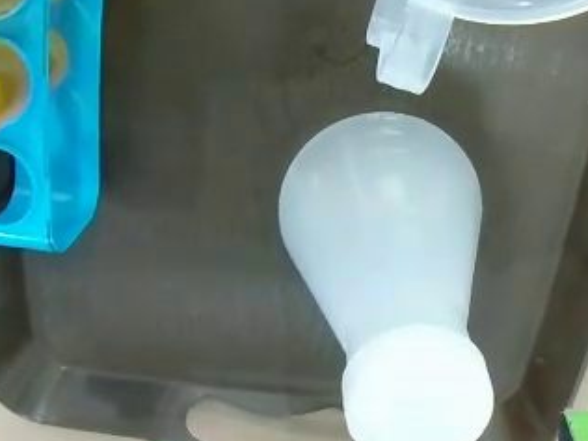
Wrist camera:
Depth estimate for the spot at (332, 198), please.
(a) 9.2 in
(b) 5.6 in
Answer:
a
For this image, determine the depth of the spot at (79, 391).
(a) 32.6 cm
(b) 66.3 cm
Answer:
a
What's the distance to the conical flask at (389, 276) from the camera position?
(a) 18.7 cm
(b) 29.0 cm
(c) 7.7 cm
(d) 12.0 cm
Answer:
a
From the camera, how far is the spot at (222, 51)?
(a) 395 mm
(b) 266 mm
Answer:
b
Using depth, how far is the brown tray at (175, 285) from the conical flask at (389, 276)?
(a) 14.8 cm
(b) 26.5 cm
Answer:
a
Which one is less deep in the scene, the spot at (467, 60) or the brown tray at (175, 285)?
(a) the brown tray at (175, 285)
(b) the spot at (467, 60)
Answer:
b
